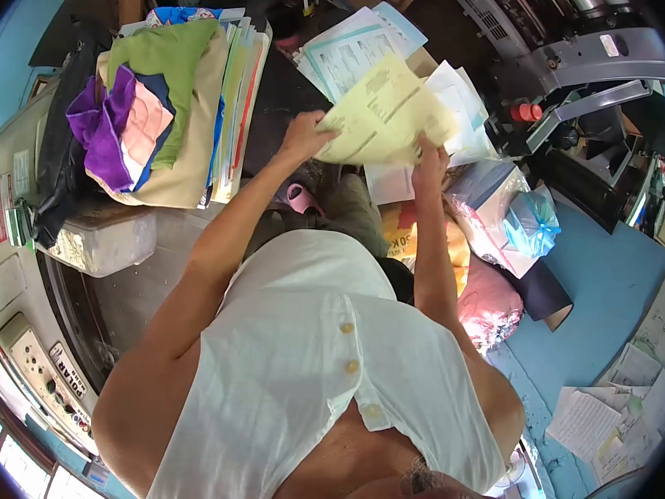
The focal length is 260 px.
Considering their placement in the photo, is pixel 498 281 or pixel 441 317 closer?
pixel 441 317

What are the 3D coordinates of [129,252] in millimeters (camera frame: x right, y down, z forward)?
(-356, 9, 346)

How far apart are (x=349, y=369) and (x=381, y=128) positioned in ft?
1.455

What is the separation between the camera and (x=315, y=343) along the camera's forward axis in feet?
0.674

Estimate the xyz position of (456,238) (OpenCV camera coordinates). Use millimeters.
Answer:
(459, -38, 865)

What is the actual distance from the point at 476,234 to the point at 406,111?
0.647m

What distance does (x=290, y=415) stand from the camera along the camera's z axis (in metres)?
0.148

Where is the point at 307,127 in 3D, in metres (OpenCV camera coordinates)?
(-0.042, -0.208, 0.397)

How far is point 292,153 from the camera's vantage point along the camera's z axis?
38.6 centimetres

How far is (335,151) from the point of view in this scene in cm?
48.3

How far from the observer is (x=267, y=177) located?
1.240ft

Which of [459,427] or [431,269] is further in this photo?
[431,269]

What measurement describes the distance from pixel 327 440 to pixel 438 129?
0.532 metres

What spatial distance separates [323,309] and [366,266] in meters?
0.174

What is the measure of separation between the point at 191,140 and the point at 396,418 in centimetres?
37.1

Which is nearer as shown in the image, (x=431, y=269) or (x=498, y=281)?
(x=431, y=269)

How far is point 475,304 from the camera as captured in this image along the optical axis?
0.951 m

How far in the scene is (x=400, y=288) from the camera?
0.482 meters

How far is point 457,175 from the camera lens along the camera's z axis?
832 mm

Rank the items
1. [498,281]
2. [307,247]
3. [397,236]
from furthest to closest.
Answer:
1. [498,281]
2. [397,236]
3. [307,247]

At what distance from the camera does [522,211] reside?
21.63 inches

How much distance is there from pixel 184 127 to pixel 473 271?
48.33 inches

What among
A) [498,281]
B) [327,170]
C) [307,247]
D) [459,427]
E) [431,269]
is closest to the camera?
[459,427]
